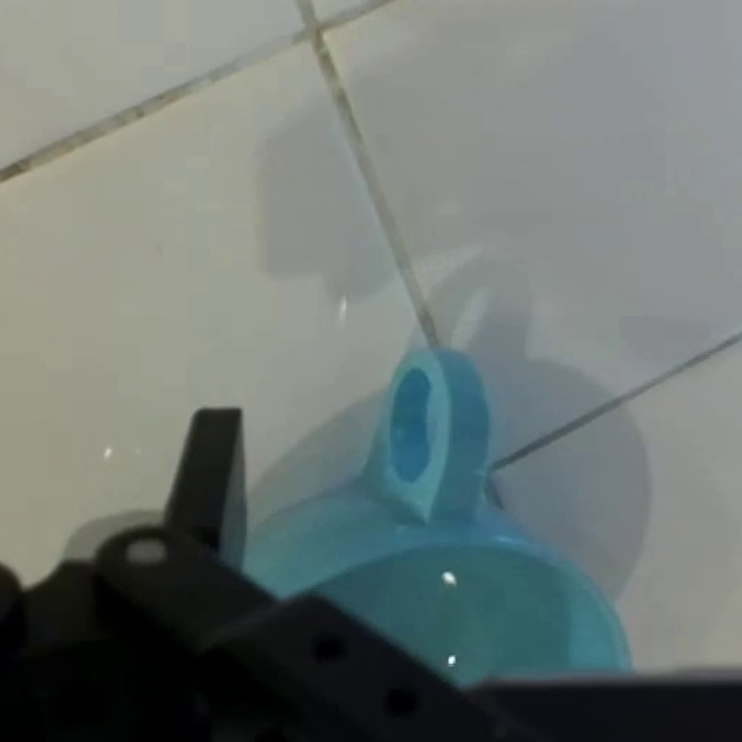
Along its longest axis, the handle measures 37 millimeters.
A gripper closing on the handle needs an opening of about 25 millimeters.
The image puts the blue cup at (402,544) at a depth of 224 millimeters.
